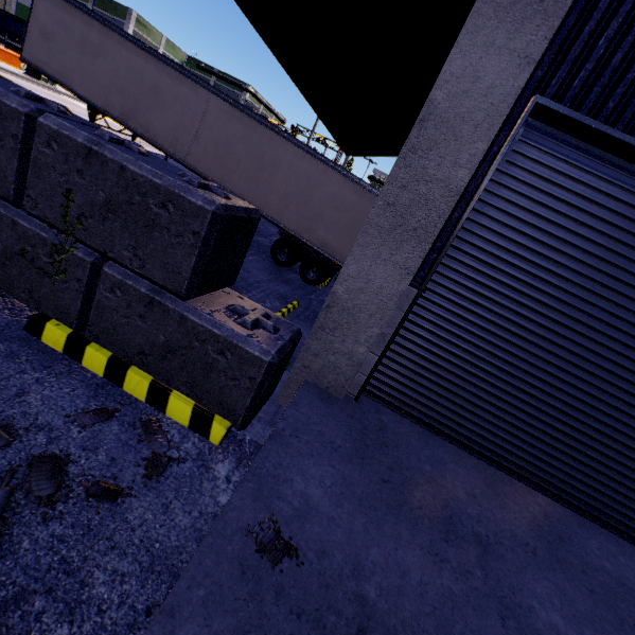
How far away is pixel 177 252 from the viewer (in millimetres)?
3079

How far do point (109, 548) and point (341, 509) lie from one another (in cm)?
151

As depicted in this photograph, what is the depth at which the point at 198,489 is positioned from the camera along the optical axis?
2.64 m

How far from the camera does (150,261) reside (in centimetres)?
317

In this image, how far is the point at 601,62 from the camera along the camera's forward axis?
283cm

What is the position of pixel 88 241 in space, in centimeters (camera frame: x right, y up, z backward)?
(-219, 73, -326)

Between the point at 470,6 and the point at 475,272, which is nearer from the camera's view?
the point at 475,272

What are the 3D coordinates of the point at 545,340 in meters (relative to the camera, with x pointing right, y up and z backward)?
(2.47, -0.25, -3.65)

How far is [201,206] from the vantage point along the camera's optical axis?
2914 millimetres

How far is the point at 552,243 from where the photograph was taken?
134 inches

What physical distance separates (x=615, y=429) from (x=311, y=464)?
136 inches

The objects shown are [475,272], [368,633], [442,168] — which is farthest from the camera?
[475,272]

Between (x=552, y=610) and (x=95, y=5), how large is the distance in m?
91.6

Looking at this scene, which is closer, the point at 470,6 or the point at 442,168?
the point at 442,168

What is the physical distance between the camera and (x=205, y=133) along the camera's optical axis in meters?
11.9

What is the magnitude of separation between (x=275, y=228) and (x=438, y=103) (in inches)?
643

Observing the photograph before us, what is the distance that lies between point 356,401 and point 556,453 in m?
2.37

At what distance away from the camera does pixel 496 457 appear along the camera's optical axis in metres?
4.10

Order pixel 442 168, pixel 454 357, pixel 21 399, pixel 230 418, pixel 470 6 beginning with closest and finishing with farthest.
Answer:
pixel 21 399 < pixel 442 168 < pixel 230 418 < pixel 454 357 < pixel 470 6

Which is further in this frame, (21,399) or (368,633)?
(21,399)

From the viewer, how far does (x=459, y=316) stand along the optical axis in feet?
12.5

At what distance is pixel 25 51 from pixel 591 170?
18.6m

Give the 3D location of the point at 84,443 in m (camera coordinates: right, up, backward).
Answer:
(-1.73, -0.93, -2.56)
